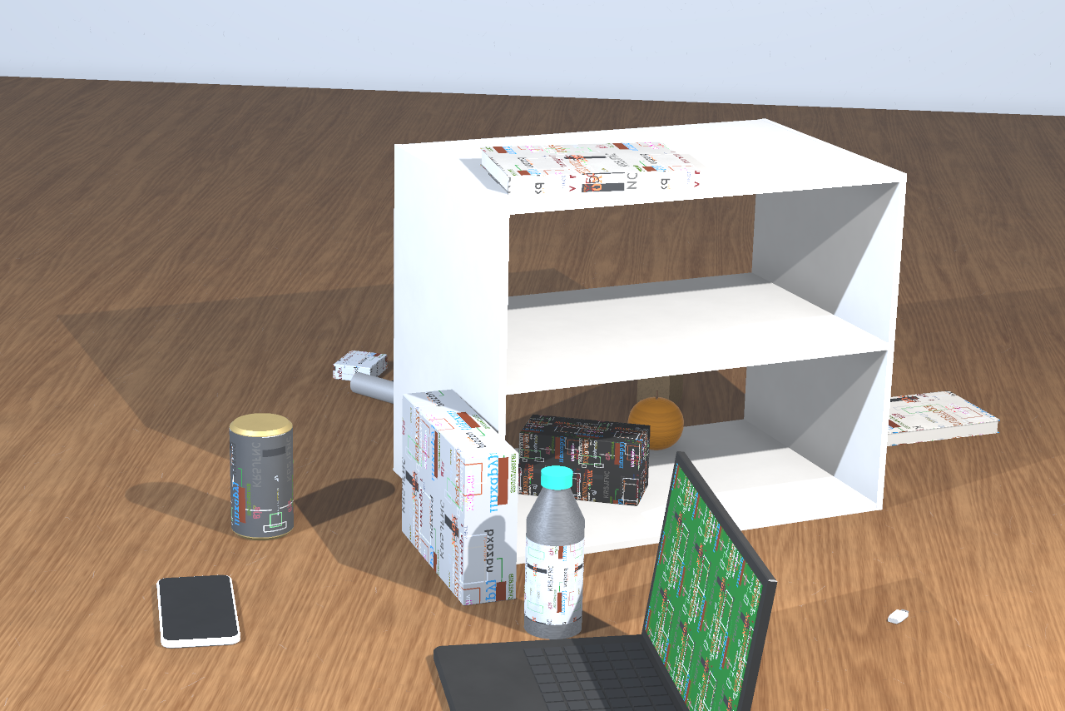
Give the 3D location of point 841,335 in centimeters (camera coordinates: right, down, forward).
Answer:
(33.8, -2.2, 244.6)

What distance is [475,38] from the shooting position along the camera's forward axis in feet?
15.46

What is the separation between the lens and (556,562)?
211.4 centimetres

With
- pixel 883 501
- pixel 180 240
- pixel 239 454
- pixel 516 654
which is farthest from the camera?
pixel 180 240

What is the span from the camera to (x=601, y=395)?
2.84 m

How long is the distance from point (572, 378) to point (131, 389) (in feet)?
2.54

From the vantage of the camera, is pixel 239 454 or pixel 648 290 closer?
pixel 239 454

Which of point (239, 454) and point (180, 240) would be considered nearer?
point (239, 454)

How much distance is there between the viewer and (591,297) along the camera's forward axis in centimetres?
256.7

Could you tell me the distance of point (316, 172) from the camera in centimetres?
400.5

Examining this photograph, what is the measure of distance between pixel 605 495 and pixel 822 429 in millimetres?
285

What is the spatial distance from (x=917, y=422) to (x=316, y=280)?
3.326 ft

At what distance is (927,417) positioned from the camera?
8.975 ft

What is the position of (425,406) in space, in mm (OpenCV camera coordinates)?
(-110, 53, 2305)

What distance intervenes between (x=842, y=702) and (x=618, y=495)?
1.630ft

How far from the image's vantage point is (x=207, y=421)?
2714mm

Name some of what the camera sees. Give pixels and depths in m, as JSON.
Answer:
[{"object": "book", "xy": [935, 418], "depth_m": 2.733}, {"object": "box", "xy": [359, 365], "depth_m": 2.874}]

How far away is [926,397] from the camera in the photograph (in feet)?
9.22
